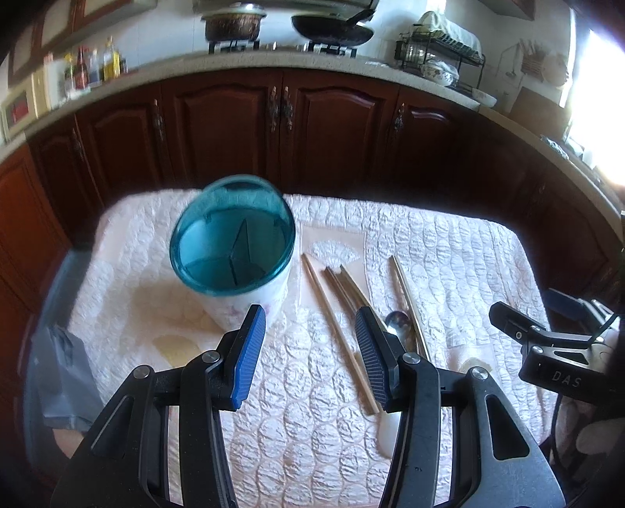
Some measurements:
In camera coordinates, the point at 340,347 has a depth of 26.6 cm.
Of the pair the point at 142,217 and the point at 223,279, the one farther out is the point at 142,217.
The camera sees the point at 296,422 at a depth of 20.2 cm.
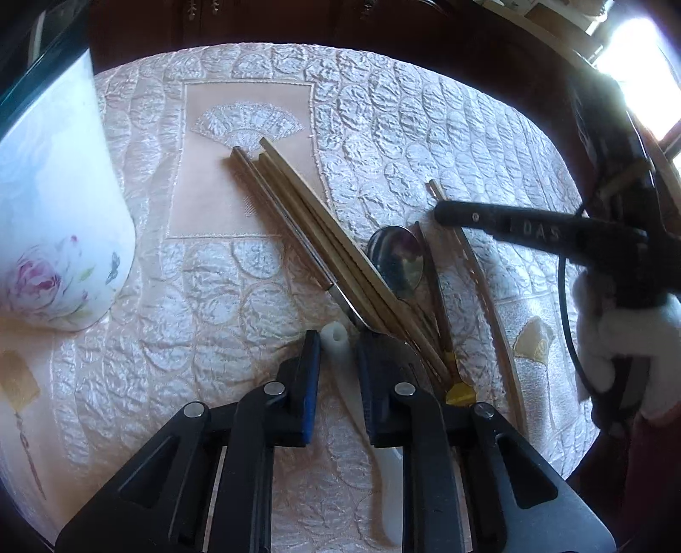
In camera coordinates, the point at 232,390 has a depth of 10.4 cm.
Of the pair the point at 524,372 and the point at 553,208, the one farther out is the point at 553,208.
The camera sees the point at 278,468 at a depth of 9.4 cm.
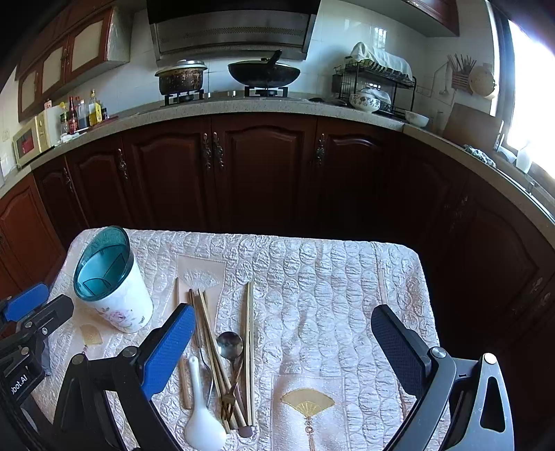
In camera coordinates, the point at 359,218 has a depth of 101.1 cm.
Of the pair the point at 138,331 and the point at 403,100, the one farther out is the point at 403,100.
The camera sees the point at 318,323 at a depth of 32.3 cm.
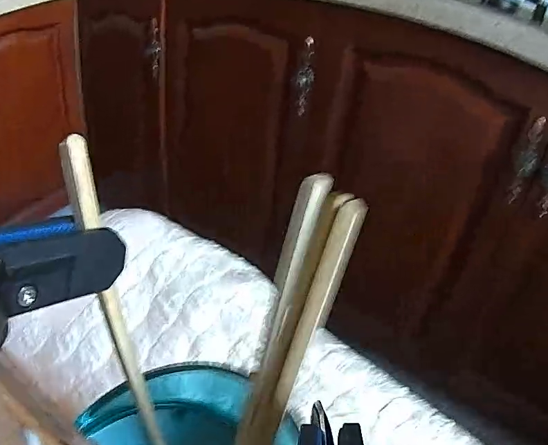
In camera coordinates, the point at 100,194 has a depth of 134.0 cm.
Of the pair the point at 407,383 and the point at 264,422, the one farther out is the point at 407,383.
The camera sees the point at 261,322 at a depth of 30.1 cm.
